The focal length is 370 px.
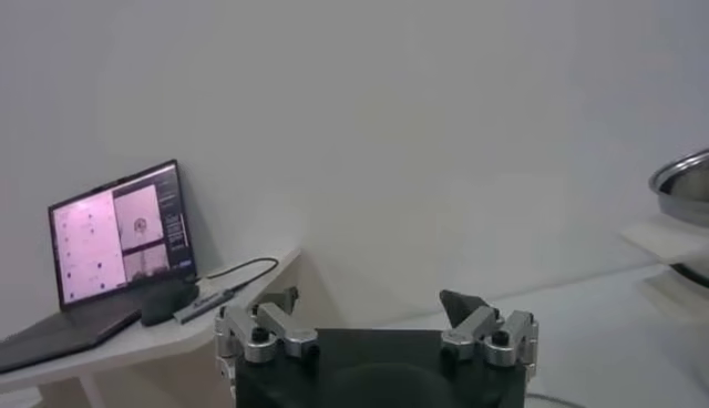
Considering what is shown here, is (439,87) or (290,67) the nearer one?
(439,87)

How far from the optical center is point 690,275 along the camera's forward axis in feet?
1.02

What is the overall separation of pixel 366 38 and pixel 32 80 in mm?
789

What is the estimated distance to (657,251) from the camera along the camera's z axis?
0.29 m

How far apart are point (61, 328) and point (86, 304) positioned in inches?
6.86

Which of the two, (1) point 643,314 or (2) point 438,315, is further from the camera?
(2) point 438,315

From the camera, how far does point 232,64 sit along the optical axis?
721mm

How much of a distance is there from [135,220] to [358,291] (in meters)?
0.51

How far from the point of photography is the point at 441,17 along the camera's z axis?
619mm

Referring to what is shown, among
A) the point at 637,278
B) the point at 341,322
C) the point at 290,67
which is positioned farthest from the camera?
the point at 341,322

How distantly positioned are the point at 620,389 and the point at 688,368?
74mm

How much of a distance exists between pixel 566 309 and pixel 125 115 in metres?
0.94

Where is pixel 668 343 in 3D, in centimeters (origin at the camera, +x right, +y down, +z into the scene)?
(37.6, 16.5, 43.5)

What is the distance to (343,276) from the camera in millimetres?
738

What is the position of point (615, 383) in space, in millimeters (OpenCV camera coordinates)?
(294, 201, 408)

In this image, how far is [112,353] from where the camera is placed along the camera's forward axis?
0.46 m

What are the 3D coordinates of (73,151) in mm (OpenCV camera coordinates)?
(-661, -126, 843)

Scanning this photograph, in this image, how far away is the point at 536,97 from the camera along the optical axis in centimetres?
60.7

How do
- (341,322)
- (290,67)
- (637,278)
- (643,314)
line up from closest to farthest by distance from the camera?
(643,314) < (637,278) < (290,67) < (341,322)

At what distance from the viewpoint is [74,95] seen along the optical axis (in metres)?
0.82

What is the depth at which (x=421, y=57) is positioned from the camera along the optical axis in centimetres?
63.7

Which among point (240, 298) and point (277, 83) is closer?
point (240, 298)

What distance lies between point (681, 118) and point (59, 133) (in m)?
1.24
